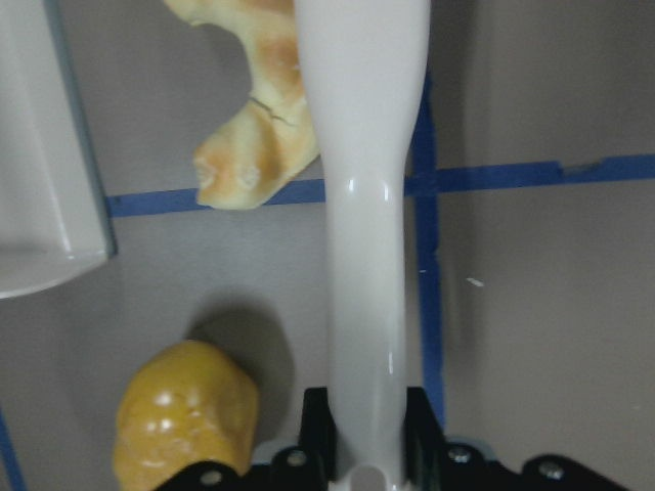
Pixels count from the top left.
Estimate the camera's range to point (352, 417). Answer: 12.8 centimeters
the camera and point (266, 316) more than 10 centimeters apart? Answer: yes
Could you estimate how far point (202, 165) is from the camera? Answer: 19.8 centimeters
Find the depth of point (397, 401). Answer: 12.9 centimeters
